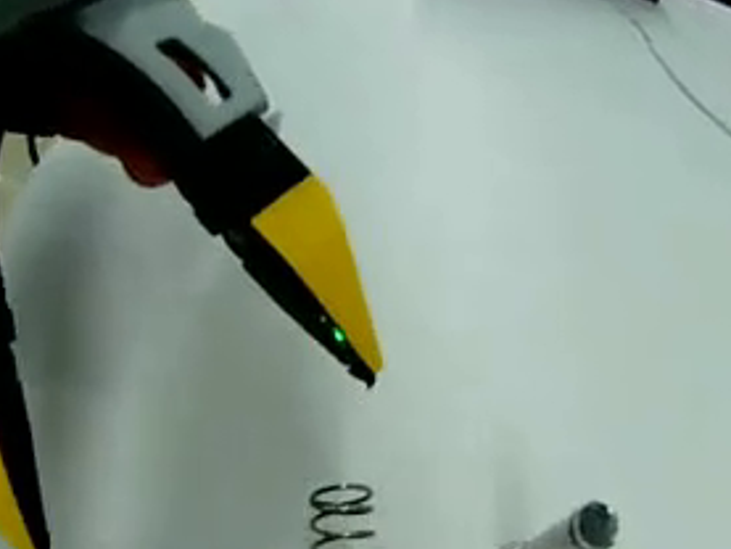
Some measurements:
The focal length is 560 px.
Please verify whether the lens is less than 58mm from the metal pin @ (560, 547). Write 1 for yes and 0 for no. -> 0
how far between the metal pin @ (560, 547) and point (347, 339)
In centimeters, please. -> 6.9
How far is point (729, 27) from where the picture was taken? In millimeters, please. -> 469
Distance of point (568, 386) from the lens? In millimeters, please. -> 188
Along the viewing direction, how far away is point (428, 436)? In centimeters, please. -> 17.4
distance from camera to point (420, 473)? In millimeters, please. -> 166
